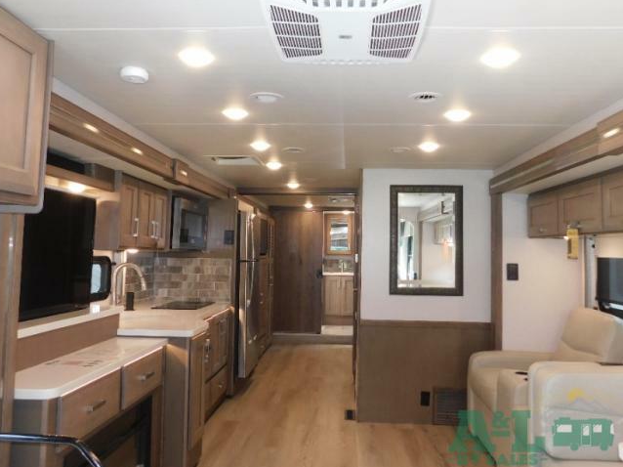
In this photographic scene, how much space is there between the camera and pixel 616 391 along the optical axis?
91.4 inches

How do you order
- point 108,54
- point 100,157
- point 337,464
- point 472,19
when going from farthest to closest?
point 337,464, point 100,157, point 108,54, point 472,19

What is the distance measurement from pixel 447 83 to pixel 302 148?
155cm

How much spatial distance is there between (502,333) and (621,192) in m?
1.76

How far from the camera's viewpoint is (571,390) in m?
2.36

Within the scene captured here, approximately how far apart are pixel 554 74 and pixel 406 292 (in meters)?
2.63

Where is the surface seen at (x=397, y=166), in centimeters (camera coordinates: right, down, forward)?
(73, -57, 427)

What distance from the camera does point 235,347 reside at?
5.15 meters

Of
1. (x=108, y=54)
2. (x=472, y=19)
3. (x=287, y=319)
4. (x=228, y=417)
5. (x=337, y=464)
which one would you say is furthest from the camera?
(x=287, y=319)

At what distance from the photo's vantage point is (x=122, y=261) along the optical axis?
4.13 metres

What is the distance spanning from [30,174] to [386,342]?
330cm

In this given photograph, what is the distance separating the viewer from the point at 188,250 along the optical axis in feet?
15.4

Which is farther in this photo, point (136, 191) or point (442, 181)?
point (442, 181)

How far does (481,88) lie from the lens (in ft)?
7.18

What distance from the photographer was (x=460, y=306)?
4.33 m

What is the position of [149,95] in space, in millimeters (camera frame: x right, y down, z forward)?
(-761, -652, 2358)

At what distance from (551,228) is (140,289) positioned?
138 inches

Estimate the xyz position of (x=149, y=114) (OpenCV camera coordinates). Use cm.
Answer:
(-87, -64, 270)

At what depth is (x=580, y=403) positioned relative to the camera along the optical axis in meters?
2.34

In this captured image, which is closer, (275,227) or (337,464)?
(337,464)

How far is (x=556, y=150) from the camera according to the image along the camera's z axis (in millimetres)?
2975

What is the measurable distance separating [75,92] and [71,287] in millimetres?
1009

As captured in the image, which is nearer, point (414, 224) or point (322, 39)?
point (322, 39)
